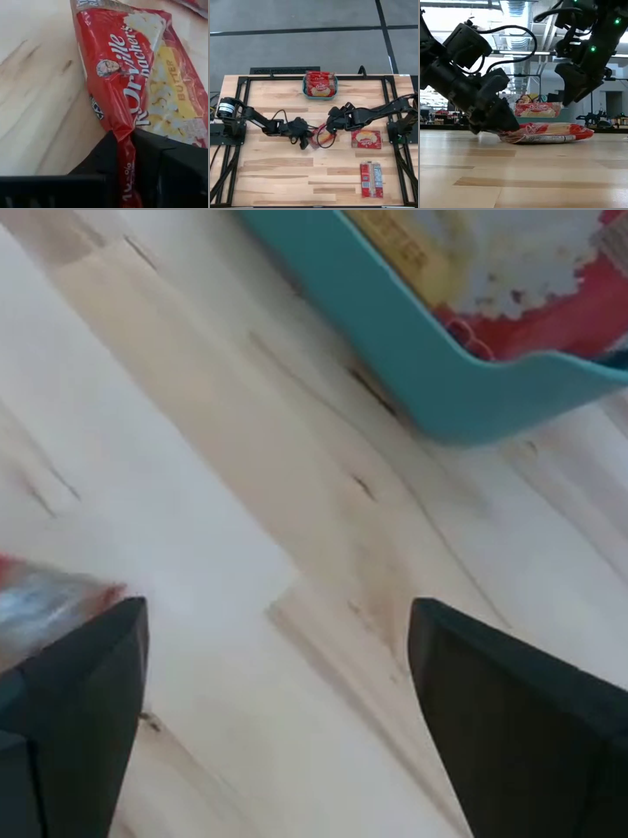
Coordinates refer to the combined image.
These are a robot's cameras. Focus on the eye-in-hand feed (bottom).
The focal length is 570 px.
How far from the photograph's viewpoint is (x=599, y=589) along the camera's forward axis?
10.19 inches

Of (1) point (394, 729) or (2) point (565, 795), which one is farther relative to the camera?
(1) point (394, 729)

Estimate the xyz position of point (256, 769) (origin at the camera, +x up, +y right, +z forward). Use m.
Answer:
(-0.078, -0.018, 0.180)

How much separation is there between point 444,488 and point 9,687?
7.94 inches

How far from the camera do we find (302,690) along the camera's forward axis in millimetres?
193

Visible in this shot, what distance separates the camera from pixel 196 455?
0.203 metres

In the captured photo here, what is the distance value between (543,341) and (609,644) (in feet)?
0.427

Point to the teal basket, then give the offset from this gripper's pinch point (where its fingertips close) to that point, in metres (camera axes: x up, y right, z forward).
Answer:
(501, 385), offset (0.067, 0.069, 0.096)

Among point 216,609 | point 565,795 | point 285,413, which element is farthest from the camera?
point 285,413

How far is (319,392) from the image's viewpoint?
0.761ft

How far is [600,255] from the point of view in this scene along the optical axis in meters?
0.188

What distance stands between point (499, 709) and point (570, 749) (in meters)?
0.013

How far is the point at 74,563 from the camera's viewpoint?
0.572 ft

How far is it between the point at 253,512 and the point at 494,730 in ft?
0.445

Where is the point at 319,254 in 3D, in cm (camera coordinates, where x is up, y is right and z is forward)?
(10.4, 0.2, 22.2)

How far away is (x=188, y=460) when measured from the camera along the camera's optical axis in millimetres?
201

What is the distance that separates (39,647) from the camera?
6.39 inches

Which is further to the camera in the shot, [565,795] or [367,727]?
[367,727]
